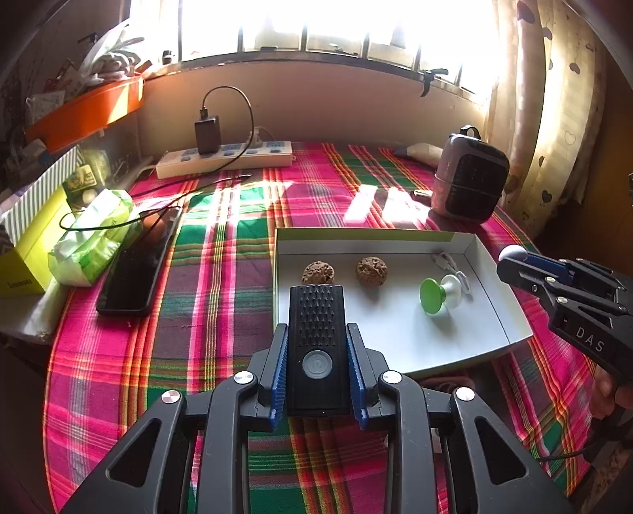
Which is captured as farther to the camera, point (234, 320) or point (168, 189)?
point (168, 189)

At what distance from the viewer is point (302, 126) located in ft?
1.616

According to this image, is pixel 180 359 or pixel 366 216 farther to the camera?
pixel 366 216

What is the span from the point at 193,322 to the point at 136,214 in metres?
0.195

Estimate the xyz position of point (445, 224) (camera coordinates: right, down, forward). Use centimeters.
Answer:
(19.3, -6.6, 32.3)

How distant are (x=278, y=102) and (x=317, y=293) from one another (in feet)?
1.662

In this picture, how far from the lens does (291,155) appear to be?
15.12 inches

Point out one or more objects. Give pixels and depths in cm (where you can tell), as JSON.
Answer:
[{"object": "white tray", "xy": [510, 316], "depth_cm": 19.6}, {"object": "black phone", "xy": [136, 269], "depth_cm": 21.1}, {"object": "white cable", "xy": [447, 260]}]

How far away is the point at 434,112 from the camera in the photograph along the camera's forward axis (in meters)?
0.486

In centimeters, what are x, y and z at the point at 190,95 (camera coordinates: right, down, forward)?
(-27.6, -38.1, 38.3)

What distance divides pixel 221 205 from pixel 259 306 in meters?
0.174

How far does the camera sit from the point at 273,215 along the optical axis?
11.62 inches

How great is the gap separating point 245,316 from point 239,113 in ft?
1.543

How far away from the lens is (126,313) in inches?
6.95

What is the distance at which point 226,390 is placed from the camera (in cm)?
7.0

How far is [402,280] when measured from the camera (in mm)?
240

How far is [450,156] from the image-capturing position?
0.886ft

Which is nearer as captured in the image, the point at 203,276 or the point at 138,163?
the point at 203,276
